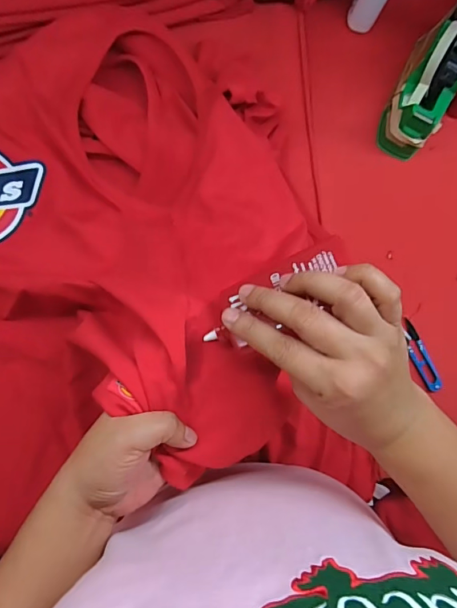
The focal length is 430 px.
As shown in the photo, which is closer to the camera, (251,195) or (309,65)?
(251,195)

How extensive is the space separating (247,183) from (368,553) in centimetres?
38.5

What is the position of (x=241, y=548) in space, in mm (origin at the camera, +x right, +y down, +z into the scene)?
(8, 160, 270)

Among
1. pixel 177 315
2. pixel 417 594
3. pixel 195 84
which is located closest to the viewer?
pixel 417 594

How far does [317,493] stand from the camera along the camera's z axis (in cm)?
35.8

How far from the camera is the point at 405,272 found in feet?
1.966

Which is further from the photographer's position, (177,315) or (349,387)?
(177,315)

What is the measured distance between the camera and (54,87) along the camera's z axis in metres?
0.494

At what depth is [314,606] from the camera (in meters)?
0.213

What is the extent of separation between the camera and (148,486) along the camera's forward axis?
0.335 meters

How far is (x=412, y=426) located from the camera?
0.309 metres

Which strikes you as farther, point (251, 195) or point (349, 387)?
point (251, 195)

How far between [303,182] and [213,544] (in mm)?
466

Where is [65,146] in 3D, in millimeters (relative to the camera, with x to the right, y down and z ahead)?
(-189, -180, 511)

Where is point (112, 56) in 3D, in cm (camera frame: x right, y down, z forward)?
(-14.6, -30.8, 56.5)

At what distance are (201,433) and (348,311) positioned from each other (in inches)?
5.99

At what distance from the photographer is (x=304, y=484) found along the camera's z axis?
1.233 ft

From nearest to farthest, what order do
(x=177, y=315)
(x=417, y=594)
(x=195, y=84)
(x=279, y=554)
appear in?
(x=417, y=594) → (x=279, y=554) → (x=177, y=315) → (x=195, y=84)

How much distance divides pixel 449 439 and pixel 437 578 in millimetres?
109

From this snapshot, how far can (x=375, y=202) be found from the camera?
611mm

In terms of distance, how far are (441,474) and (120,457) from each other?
230 millimetres

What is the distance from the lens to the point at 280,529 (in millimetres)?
288

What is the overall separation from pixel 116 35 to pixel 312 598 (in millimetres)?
592
